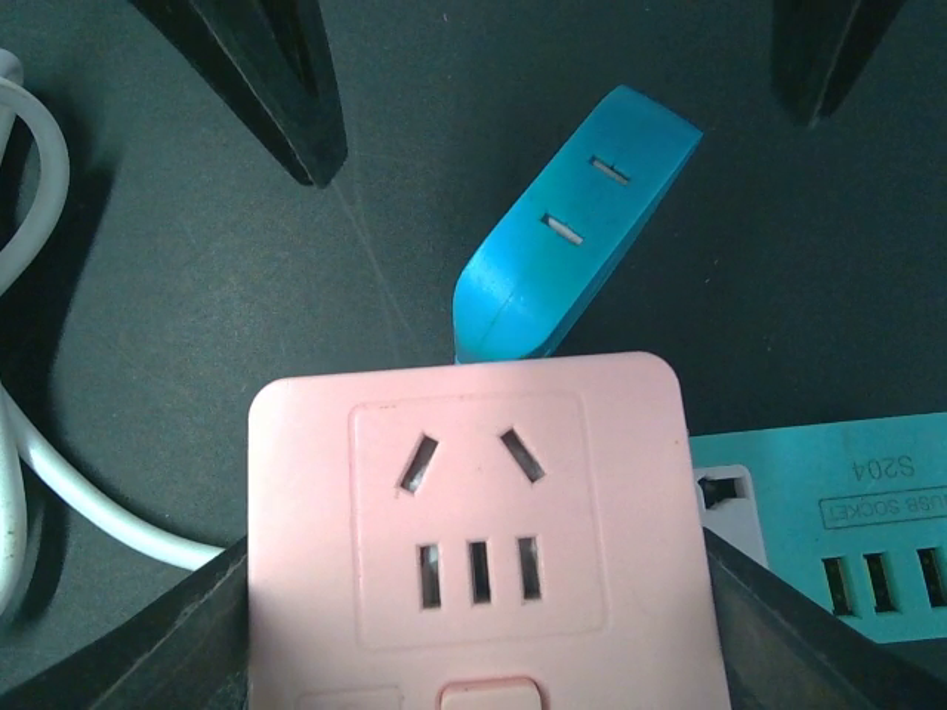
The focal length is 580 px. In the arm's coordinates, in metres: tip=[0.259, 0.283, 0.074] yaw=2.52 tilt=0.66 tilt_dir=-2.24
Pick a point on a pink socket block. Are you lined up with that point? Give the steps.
Pink socket block: at (478, 539)
Going straight down, the gripper lands at: (484, 558)
Error right in the image ~ -0.001 m
Error up in the image ~ 0.005 m
Image right, in the arm's axes = (cos(yaw), sin(yaw)) = (cos(2.52), sin(2.52)) = (-0.813, 0.582)
Image up, in the arm's axes = (-sin(yaw), cos(yaw)) = (-0.582, -0.813)
Move = error right * image right + error up * image up = -0.001 * (-0.813, 0.582) + 0.005 * (-0.582, -0.813) = (-0.002, -0.005) m
New position = tip + move = (0.259, 0.283) + (-0.002, -0.005) = (0.257, 0.278) m
Distance to move = sqrt((-0.002)**2 + (-0.005)**2) = 0.005 m
Lined up (within 0.02 m)? 0.005 < 0.02, so yes
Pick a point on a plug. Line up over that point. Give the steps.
Plug: at (543, 262)
Going straight down, the gripper lands at: (484, 558)
Error right in the image ~ 0.008 m
Error up in the image ~ 0.045 m
Image right, in the arm's axes = (cos(yaw), sin(yaw)) = (cos(2.52), sin(2.52)) = (-0.813, 0.582)
Image up, in the arm's axes = (-sin(yaw), cos(yaw)) = (-0.582, -0.813)
Move = error right * image right + error up * image up = 0.008 * (-0.813, 0.582) + 0.045 * (-0.582, -0.813) = (-0.033, -0.032) m
New position = tip + move = (0.259, 0.283) + (-0.033, -0.032) = (0.226, 0.251) m
Distance to move = sqrt((-0.033)**2 + (-0.032)**2) = 0.046 m
Lined up already (within 0.02 m)? 0.046 >= 0.02, so no
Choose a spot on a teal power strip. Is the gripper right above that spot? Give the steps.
Teal power strip: at (853, 491)
Going straight down, the gripper lands at: (484, 558)
Error right in the image ~ 0.088 m
Error up in the image ~ 0.010 m
Image right, in the arm's axes = (cos(yaw), sin(yaw)) = (cos(2.52), sin(2.52)) = (-0.813, 0.582)
Image up, in the arm's axes = (-sin(yaw), cos(yaw)) = (-0.582, -0.813)
Move = error right * image right + error up * image up = 0.088 * (-0.813, 0.582) + 0.010 * (-0.582, -0.813) = (-0.077, 0.043) m
New position = tip + move = (0.259, 0.283) + (-0.077, 0.043) = (0.182, 0.326) m
Distance to move = sqrt((-0.077)**2 + 0.043**2) = 0.088 m
Lined up (within 0.02 m)? 0.088 >= 0.02, so no
